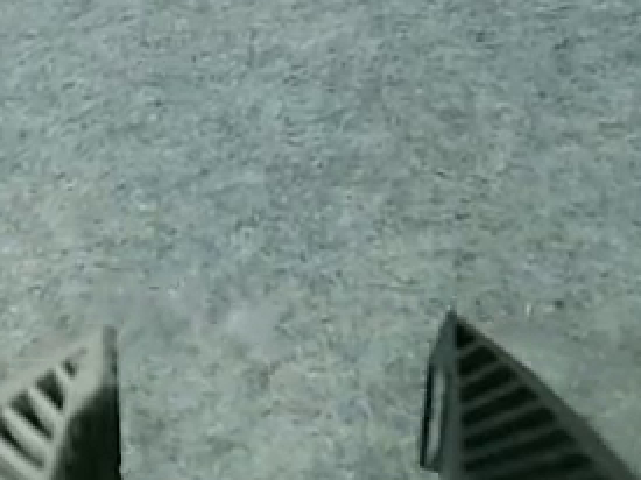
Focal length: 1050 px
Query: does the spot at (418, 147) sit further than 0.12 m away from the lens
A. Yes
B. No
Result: A
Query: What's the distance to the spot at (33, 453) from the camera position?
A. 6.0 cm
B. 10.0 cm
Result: B
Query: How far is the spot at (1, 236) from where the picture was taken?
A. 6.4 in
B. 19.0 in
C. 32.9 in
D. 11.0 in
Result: D
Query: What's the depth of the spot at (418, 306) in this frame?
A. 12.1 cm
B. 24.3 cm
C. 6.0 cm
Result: B
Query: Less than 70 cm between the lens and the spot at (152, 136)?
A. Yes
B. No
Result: A
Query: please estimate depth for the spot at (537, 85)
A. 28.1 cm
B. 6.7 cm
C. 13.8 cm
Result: A
